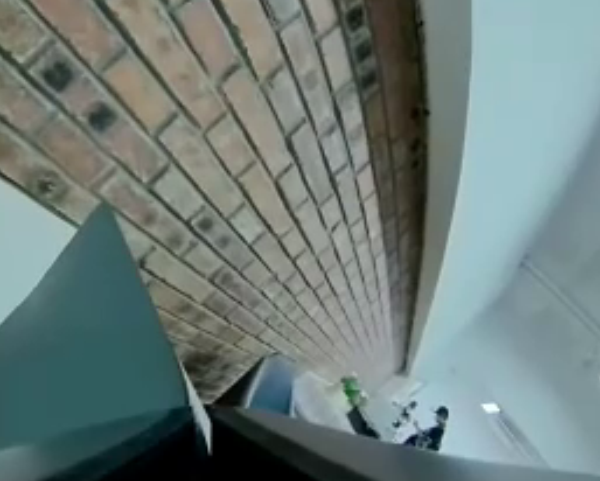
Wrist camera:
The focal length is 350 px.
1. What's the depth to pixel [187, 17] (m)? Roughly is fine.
0.38 m
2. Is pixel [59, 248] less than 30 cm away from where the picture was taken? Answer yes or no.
no
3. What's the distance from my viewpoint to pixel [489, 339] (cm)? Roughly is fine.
470 cm
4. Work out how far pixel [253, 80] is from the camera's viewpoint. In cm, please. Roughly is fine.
51 cm
